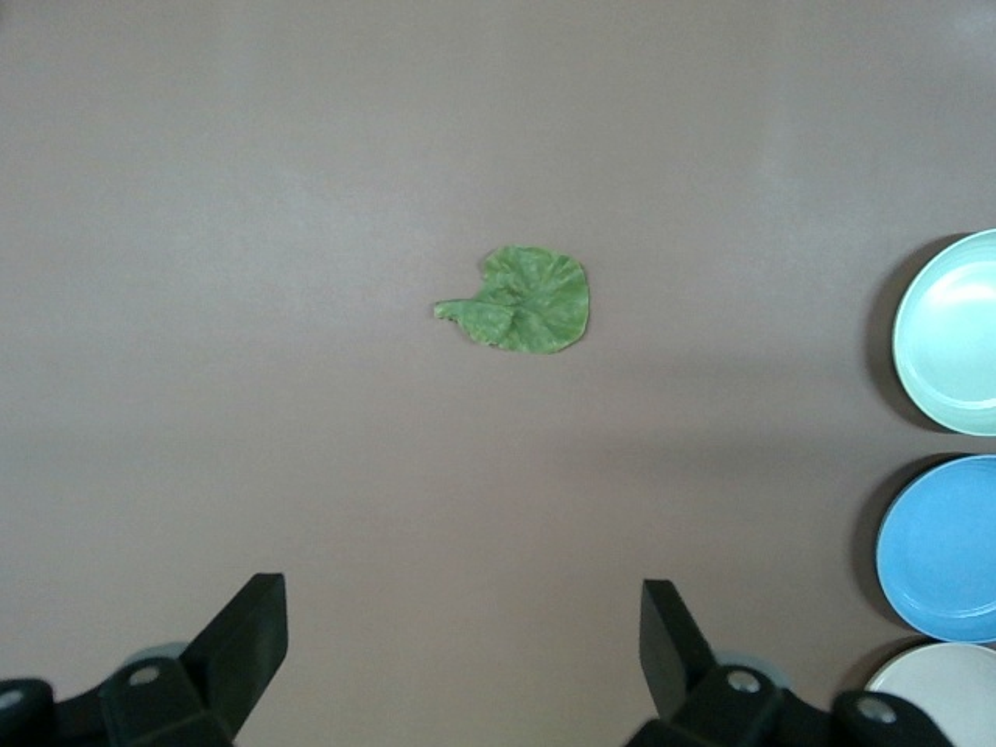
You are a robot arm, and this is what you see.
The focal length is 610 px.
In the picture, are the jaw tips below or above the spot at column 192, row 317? below
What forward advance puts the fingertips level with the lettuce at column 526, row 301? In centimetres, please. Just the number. 43.7
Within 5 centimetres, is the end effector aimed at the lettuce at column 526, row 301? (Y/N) N
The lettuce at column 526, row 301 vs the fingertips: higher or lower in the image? higher
